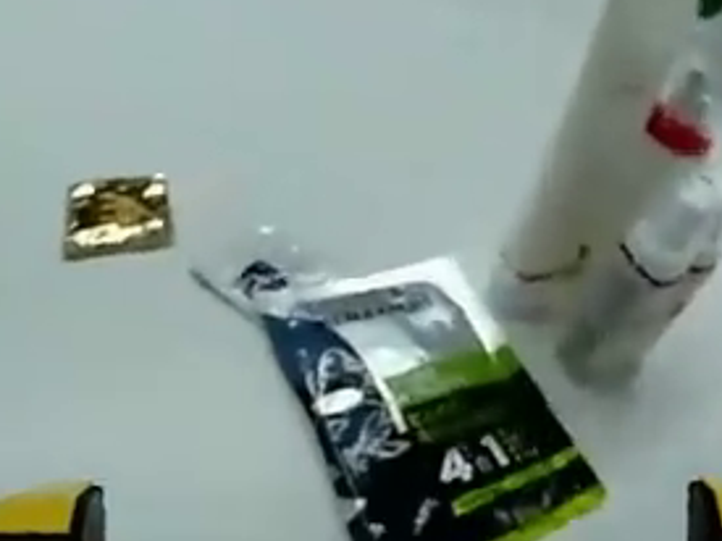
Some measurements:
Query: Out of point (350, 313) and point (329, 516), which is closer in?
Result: point (329, 516)
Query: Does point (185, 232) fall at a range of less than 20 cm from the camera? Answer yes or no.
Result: no
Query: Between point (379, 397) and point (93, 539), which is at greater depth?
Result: point (379, 397)
